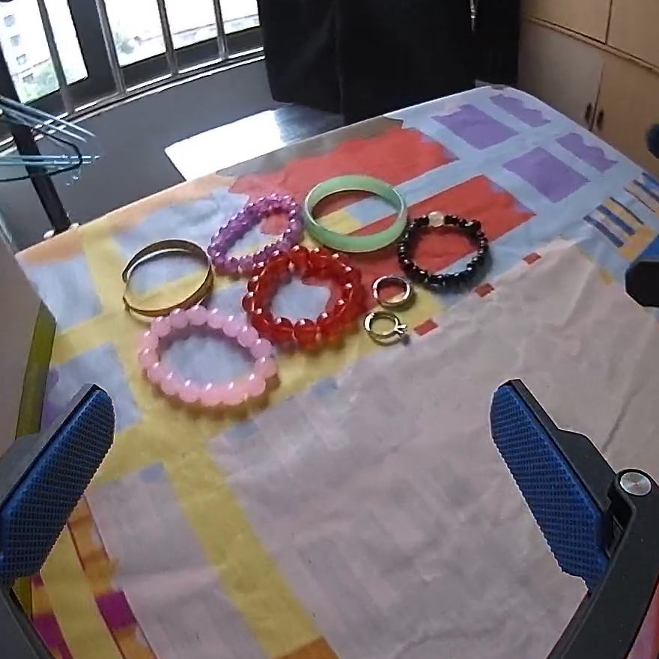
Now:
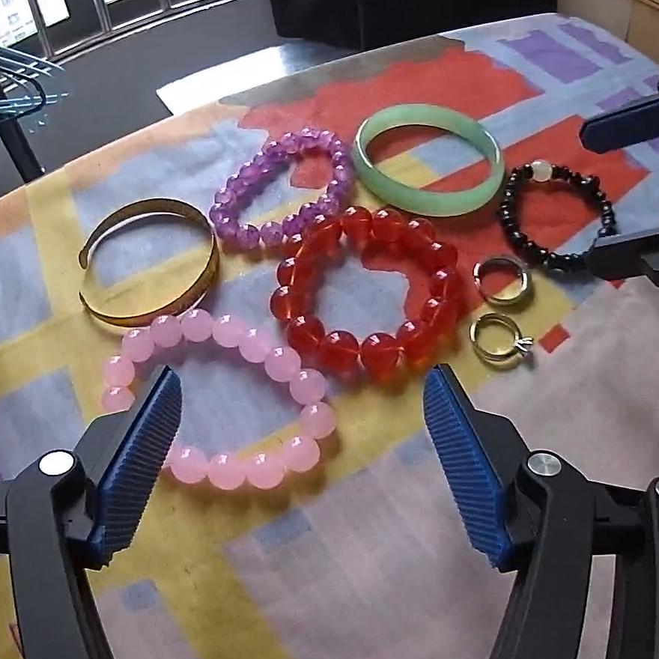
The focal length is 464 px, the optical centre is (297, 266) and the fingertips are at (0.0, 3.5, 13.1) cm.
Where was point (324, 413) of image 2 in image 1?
[269, 363]
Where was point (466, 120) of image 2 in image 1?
[385, 185]
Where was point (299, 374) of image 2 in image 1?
[256, 342]
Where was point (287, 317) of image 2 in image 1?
[251, 310]
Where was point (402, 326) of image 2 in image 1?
[319, 316]
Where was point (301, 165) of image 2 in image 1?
[268, 219]
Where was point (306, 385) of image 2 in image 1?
[260, 348]
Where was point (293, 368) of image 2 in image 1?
[253, 338]
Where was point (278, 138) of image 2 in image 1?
[254, 201]
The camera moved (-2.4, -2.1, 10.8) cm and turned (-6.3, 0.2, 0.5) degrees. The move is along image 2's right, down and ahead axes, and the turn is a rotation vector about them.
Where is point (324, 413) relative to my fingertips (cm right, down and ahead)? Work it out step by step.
Same point in image 1: (269, 363)
Lens distortion: small
With the camera's turn undone = (269, 363) rotated by (6.3, -0.2, -0.5) degrees = (268, 311)
Parallax in y = 311 − 413 = -102 px
Pixels from centre = 311 − 266 = 45 px
Depth = (focal length × move down − pixels from centre × move ahead) ÷ parallax = (464 × (-2.1) − 45 × 10.8) ÷ (-102) = (-974.4 − 486) ÷ (-102) = -1460.4 ÷ (-102) = 14.3 cm
Right of the camera ≈ 0.9 cm
Down from the camera ≈ 4.7 cm
Offset = (right, down, depth) − fingertips = (0.9, 4.7, 14.3) − (0.0, 3.5, 13.1) = (0.9, 1.2, 1.2) cm
Between the fingers? maybe
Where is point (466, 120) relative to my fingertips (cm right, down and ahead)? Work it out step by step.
Same point in image 1: (385, 185)
Lens distortion: too large to triangulate
Depth by eye ≈ 22.2 cm
Right of the camera ≈ 8.8 cm
Down from the camera ≈ -7.6 cm
Offset = (right, down, depth) − fingertips = (8.8, -7.6, 22.2) − (0.0, 3.5, 13.1) = (8.8, -11.1, 9.1) cm
Between the fingers? no
